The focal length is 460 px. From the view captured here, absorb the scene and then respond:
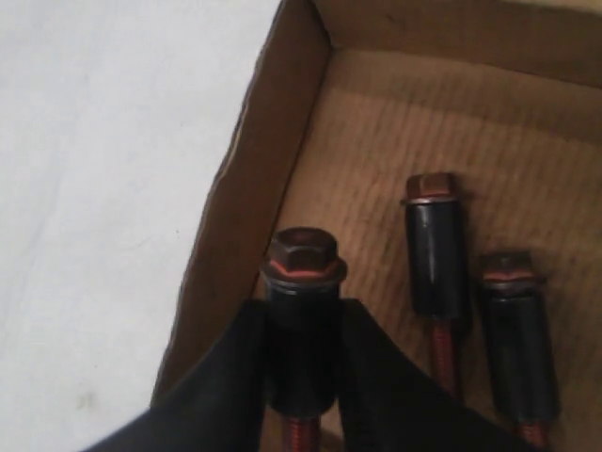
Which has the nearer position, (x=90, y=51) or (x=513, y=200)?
(x=513, y=200)

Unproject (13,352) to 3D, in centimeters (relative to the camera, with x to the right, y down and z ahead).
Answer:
(-13.5, 6.9, 21.7)

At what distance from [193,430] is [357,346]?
38 millimetres

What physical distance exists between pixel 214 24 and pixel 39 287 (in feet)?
0.470

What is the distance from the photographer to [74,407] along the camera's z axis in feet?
0.663

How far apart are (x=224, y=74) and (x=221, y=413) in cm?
15.0

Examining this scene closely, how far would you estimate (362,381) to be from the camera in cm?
8.3

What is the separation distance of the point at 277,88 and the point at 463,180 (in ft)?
0.233

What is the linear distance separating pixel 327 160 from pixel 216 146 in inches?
1.91

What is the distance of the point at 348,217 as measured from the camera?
16.8 centimetres

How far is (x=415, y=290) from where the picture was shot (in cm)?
14.5

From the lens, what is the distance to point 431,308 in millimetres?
142

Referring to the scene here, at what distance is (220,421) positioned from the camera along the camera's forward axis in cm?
6.6

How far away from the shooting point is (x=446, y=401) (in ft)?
0.240

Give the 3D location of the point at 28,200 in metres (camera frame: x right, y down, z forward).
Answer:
(-0.131, -0.003, 0.222)

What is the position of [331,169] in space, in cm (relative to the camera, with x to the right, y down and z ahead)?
(1.1, -1.4, 17.1)

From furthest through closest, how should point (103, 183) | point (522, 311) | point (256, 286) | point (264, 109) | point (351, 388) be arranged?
1. point (103, 183)
2. point (256, 286)
3. point (264, 109)
4. point (522, 311)
5. point (351, 388)

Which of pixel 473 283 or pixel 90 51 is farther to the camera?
pixel 90 51

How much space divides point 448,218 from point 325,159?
0.166 feet

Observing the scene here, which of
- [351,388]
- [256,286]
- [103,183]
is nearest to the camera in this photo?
[351,388]

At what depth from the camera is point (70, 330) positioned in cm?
20.7

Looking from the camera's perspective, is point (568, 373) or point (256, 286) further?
point (256, 286)

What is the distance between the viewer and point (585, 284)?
0.465ft
